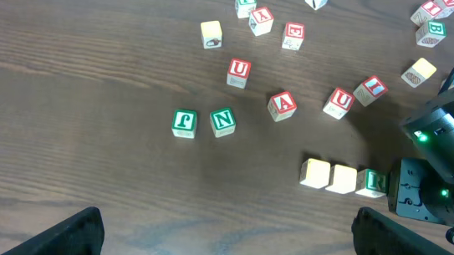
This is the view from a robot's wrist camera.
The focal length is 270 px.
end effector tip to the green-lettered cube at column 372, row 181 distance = 33 centimeters.
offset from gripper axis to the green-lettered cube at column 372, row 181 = Right 19 centimeters / down 15 centimeters.
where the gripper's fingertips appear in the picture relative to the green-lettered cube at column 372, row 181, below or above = Below.
